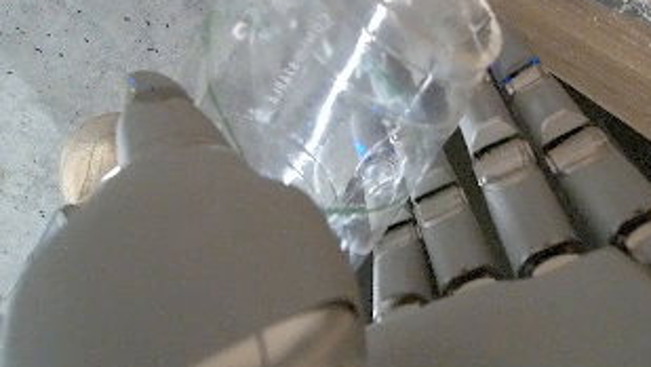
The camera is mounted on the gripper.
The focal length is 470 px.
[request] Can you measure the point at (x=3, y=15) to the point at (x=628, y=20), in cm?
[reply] 86.6cm
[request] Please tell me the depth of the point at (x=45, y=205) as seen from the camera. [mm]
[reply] 971mm
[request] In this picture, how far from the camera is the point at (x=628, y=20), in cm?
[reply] 28.5cm
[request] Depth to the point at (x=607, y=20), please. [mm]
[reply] 313mm
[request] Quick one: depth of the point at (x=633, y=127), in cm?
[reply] 51.9cm
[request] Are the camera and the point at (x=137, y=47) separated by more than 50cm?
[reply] yes
